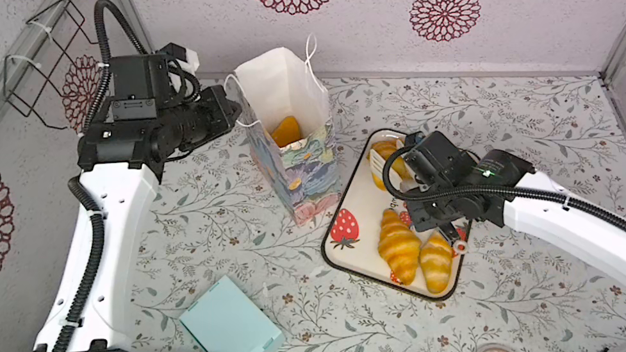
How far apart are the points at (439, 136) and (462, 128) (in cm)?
52.8
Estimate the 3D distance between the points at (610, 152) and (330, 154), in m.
0.665
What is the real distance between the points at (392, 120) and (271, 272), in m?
0.451
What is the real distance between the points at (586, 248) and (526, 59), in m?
0.852
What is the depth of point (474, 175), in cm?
57.0
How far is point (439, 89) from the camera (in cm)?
121.7
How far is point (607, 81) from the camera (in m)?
1.285
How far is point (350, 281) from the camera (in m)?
0.899
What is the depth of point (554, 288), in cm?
89.4
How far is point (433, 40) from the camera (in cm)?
121.7
